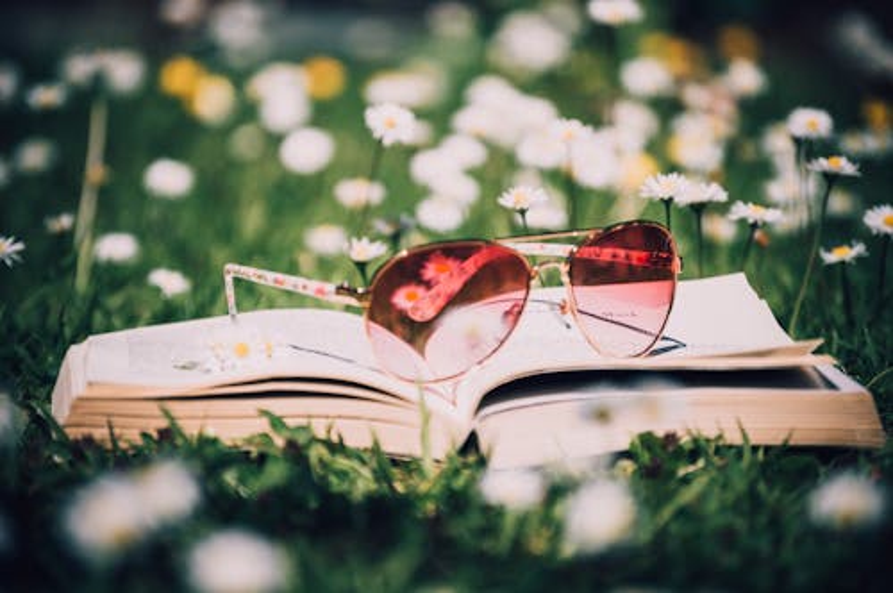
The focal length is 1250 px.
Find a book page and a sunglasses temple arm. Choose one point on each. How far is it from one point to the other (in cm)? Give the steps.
Book page: pixel (240, 352), depth: about 43.1 cm
Sunglasses temple arm: pixel (286, 284), depth: about 42.7 cm
Gap in the image plane: about 2.9 cm
Depth gap = 43.1 - 42.7 = 0.4 cm
Total distance = sqrt(gap in the image plane^2 + depth gap^2) = sqrt(2.9^2 + 0.4^2) = 2.9 cm
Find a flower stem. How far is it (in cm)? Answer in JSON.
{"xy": [90, 190], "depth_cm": 65.8}
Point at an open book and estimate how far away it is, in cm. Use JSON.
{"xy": [488, 402], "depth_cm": 42.1}
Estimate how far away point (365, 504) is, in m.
0.40
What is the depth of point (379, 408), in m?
0.41
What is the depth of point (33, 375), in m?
0.47
